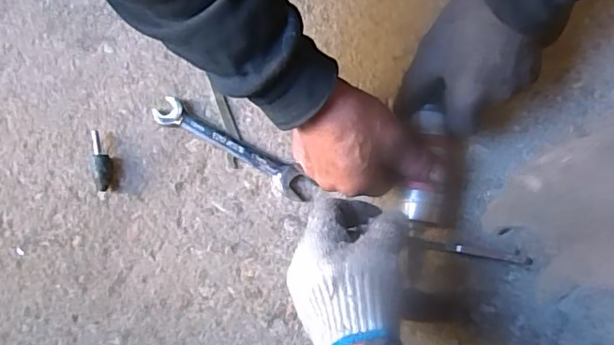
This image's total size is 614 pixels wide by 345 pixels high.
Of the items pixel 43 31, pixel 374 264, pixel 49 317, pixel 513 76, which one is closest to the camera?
pixel 374 264

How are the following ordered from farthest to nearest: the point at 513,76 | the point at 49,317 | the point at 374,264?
the point at 49,317 > the point at 513,76 > the point at 374,264

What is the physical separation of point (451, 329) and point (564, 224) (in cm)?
16.7

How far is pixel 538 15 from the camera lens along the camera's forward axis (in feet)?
1.34

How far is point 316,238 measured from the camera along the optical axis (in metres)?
0.40

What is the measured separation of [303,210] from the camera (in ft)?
1.67

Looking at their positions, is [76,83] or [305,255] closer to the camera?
[305,255]

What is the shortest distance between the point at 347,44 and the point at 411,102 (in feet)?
0.32

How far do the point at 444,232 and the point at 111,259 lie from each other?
30.4 cm

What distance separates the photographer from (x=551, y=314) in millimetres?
500

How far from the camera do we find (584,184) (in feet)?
1.22

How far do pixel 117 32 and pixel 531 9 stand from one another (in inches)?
14.87

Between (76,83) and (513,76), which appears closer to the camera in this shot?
(513,76)

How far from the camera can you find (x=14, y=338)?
48.3 cm

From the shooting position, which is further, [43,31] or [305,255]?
[43,31]

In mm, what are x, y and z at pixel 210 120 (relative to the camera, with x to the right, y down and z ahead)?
(-92, -50, 524)

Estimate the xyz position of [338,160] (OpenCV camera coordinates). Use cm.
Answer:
(2.5, -0.9, 43.1)

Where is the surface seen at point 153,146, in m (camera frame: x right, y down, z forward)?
(-0.146, -0.024, 0.520)

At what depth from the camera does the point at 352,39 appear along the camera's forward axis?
545 millimetres

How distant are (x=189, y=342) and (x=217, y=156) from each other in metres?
0.17

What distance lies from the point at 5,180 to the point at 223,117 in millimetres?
213

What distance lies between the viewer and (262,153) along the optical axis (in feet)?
1.71

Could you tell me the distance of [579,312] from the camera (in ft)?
1.65
